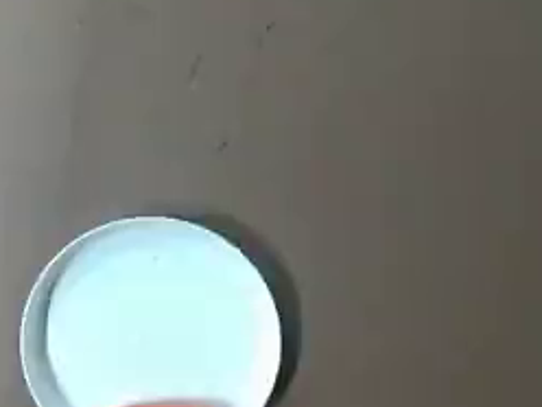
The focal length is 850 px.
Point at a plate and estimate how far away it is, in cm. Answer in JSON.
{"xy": [147, 316], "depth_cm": 61.0}
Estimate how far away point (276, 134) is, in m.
0.60
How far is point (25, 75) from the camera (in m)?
0.59
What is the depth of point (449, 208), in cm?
60.5
